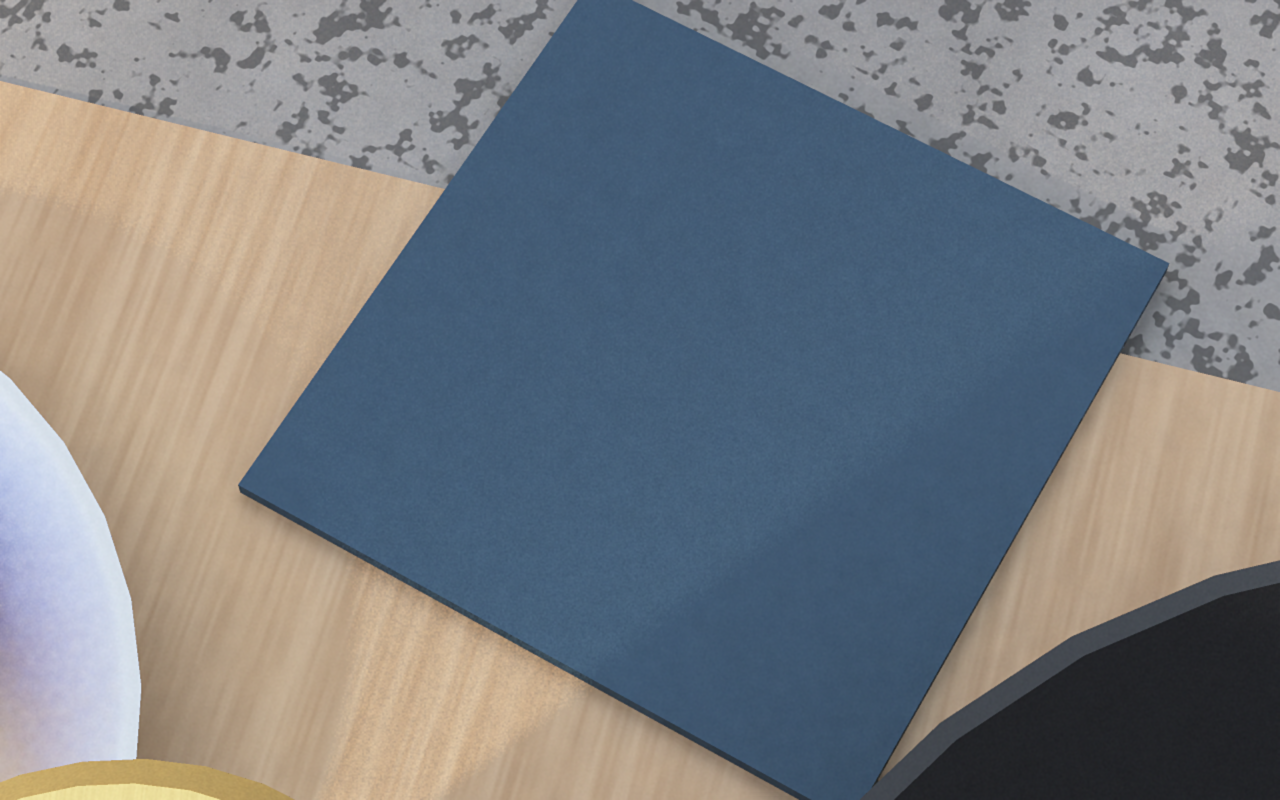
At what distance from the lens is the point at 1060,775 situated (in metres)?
0.382

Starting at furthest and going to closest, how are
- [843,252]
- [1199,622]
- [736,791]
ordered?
[843,252] > [736,791] > [1199,622]

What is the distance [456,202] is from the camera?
1.478 feet

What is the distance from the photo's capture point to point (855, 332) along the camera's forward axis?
1.447 ft

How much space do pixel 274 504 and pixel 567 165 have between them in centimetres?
7.2

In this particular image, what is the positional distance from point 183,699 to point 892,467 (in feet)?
0.357

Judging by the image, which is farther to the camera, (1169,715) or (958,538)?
(958,538)

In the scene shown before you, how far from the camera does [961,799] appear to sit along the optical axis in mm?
374

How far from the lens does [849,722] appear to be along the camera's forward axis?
41.4 cm

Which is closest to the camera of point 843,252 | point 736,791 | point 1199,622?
point 1199,622

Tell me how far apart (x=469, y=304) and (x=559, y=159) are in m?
0.029

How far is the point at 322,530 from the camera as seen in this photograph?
0.427 meters

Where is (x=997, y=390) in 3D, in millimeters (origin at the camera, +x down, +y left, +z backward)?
(-1, -54, -437)

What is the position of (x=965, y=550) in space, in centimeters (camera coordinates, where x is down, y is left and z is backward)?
(2.2, -4.7, -42.6)

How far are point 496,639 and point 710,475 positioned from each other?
40 millimetres

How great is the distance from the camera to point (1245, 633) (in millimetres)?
382

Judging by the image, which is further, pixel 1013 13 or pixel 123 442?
pixel 1013 13

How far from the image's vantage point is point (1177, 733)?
38.7cm

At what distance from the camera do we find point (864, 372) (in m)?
0.438

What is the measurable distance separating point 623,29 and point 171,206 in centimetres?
7.7

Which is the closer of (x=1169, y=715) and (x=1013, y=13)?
(x=1169, y=715)

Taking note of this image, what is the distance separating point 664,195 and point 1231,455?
0.311ft

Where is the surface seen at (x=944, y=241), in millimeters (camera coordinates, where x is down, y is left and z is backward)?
(-24, -47, -448)
